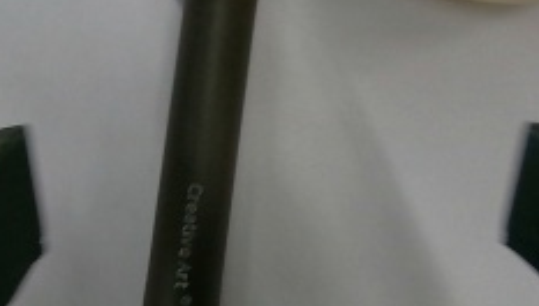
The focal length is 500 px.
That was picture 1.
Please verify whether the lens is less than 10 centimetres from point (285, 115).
No.

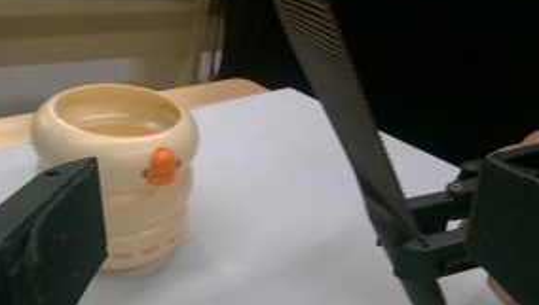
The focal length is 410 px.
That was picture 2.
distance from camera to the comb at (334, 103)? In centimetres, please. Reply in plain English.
16.0 centimetres.

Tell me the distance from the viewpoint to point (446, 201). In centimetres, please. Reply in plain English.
Close to 22.2 centimetres.

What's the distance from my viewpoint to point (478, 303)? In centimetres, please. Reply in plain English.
31.7 centimetres or so.

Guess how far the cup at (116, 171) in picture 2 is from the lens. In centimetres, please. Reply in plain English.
Approximately 22.3 centimetres.

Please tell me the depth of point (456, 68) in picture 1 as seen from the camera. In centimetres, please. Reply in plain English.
Estimated at 14.6 centimetres.

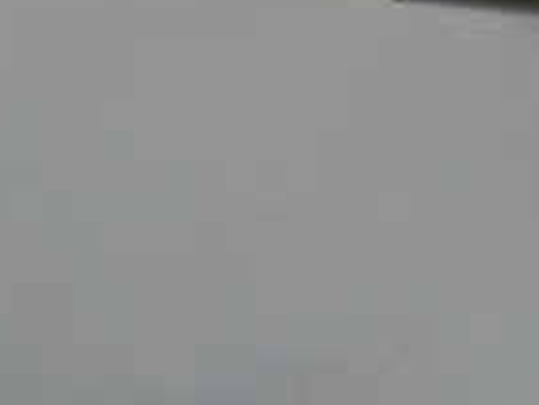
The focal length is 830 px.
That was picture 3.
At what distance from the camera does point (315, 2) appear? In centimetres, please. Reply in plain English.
Maybe 32.8 centimetres.

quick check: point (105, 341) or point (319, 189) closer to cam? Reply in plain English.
Point (105, 341) is the nearer one.

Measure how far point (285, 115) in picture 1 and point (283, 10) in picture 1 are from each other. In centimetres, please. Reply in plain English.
Somewhere around 2.9 centimetres.

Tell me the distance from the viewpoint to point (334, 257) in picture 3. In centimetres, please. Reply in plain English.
20.9 centimetres.

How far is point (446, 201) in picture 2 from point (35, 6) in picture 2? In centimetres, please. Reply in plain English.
It comes to 152.4 centimetres.

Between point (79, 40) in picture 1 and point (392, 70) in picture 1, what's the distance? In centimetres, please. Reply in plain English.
~8.7 centimetres

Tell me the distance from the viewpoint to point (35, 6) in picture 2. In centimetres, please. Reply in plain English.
Its depth is about 134.8 centimetres.

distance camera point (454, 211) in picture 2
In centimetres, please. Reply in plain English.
22.5 centimetres or so.

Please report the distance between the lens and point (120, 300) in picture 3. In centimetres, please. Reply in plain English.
Depth: 18.9 centimetres.

